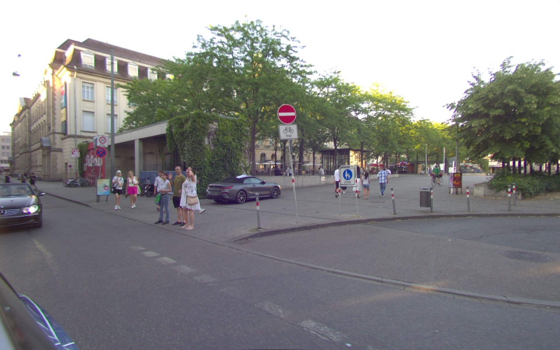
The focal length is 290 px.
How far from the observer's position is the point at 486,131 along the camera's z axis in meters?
14.8

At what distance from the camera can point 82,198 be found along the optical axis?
19.5 meters

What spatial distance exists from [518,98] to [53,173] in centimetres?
5921

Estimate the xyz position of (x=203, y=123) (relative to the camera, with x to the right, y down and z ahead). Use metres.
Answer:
(-4.28, -2.90, 17.16)

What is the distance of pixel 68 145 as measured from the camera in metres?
45.1

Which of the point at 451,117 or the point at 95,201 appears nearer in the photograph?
the point at 95,201

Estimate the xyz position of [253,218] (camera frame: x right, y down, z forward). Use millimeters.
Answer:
(-765, 1510, 10190)

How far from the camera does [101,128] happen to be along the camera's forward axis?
48075 millimetres

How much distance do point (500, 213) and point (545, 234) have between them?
13.3 ft

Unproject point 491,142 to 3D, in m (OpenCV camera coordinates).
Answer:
(11.11, -1.59, 14.95)

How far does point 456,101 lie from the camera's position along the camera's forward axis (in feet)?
56.1

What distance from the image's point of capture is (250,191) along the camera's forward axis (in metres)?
15.0

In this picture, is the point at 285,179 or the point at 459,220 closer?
the point at 459,220

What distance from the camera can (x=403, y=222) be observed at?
9244 mm

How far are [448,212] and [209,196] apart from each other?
1040 cm

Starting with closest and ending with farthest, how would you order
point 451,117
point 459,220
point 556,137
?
point 459,220
point 556,137
point 451,117

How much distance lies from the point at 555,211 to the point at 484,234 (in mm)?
6328

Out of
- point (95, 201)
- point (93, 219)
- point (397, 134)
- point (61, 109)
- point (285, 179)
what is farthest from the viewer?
point (61, 109)

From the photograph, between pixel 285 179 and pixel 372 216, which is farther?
pixel 285 179

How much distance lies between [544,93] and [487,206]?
6.81 meters

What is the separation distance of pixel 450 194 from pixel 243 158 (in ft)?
43.0

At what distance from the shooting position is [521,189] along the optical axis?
1406cm

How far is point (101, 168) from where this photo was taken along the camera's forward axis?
31.0 metres
